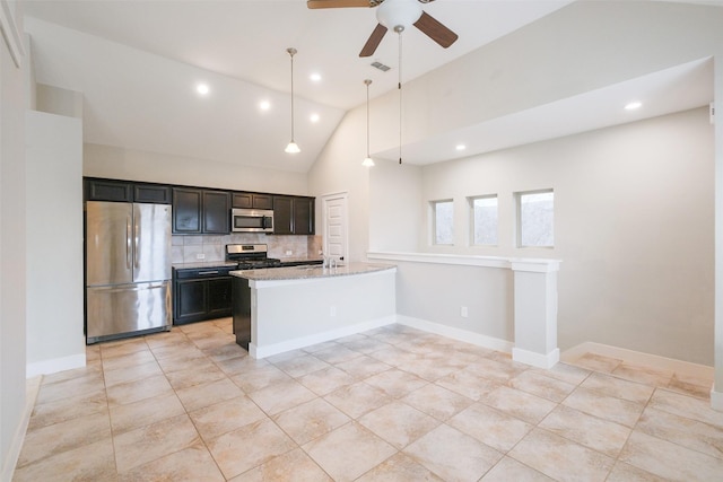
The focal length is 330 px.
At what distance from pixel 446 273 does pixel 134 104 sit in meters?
5.01

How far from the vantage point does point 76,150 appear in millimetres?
3529

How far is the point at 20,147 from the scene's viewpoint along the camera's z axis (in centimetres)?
237

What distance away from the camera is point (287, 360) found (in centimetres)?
377

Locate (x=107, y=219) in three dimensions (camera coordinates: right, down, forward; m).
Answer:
(-3.30, -0.28, 4.36)

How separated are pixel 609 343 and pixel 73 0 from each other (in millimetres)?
7134

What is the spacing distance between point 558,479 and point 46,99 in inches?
253

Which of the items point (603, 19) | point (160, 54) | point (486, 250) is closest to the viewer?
point (603, 19)

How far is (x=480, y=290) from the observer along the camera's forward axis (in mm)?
4258

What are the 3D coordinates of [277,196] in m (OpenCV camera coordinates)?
(-1.65, -0.87, 6.58)

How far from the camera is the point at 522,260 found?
3.72 m

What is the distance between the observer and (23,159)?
243 cm

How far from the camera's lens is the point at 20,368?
2.45 metres

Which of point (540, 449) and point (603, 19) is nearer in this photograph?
point (540, 449)

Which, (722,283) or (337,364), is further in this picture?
(337,364)

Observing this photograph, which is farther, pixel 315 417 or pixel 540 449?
pixel 315 417

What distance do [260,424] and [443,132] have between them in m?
3.87

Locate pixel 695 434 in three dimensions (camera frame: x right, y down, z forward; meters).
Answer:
(2.35, 1.36, 2.35)

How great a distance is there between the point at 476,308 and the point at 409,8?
339 centimetres

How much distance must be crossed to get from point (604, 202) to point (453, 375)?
2.98 m

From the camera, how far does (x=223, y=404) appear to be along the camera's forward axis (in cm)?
279

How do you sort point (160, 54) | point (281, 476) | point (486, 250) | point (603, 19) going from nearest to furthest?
point (281, 476) < point (603, 19) < point (160, 54) < point (486, 250)

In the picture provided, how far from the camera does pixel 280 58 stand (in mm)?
4391
